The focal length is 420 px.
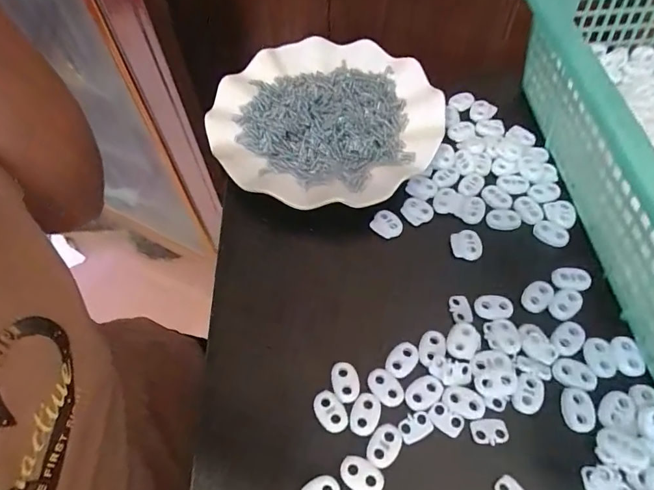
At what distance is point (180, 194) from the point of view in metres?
0.79

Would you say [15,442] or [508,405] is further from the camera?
[508,405]

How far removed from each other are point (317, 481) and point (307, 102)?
263mm

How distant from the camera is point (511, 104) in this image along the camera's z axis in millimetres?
459

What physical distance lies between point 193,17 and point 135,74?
15.1 cm

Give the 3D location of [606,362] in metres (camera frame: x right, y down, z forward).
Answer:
(0.158, 0.067, 0.246)

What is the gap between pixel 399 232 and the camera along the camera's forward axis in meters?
0.30

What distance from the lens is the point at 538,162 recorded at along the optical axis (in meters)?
0.32

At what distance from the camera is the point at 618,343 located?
0.829 feet

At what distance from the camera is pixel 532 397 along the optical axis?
0.778 ft

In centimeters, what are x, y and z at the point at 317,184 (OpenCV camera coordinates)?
(-0.7, -4.4, 31.1)

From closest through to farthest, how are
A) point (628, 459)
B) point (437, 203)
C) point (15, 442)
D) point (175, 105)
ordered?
1. point (15, 442)
2. point (628, 459)
3. point (437, 203)
4. point (175, 105)

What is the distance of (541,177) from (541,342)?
0.417 ft

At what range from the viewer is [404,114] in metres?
0.34

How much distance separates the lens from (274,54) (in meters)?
0.39

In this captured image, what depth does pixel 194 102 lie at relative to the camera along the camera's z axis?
0.55 m

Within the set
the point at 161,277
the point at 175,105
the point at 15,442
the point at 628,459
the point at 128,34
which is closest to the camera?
the point at 15,442

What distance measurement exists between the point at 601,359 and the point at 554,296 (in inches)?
1.66

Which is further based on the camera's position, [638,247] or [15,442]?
[638,247]

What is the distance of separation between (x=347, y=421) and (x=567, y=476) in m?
0.11

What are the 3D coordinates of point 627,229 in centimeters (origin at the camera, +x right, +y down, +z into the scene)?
(16.3, -0.8, 23.8)

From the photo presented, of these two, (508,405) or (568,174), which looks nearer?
(508,405)

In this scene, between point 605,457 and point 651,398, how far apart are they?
0.152 feet
